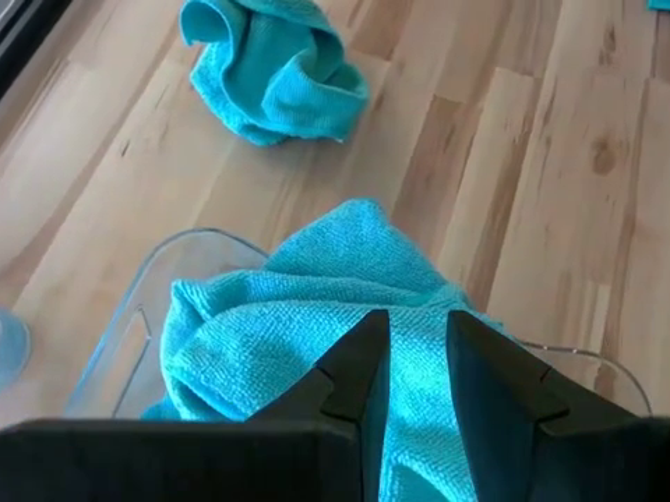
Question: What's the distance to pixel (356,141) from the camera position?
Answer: Approximately 36.7 cm

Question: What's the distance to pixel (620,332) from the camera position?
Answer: Approximately 31.3 cm

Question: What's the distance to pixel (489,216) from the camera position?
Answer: Approximately 34.4 cm

